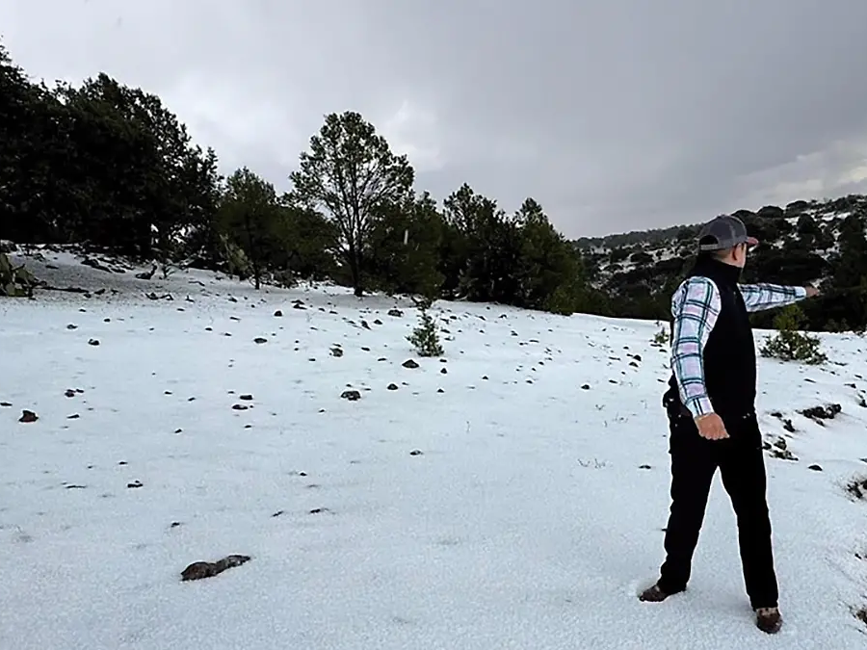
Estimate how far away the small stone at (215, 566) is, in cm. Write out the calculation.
Edge pixels: (180, 574), (251, 559)
Actual span ~ 32.1 cm
Span in pixels = sqrt((251 - 180)**2 + (574 - 559)**2) = 73 px
Focal length ~ 610 px
Depth = focal length * actual span / span in pixels = 610 * 32.1 / 73 = 268.2 cm
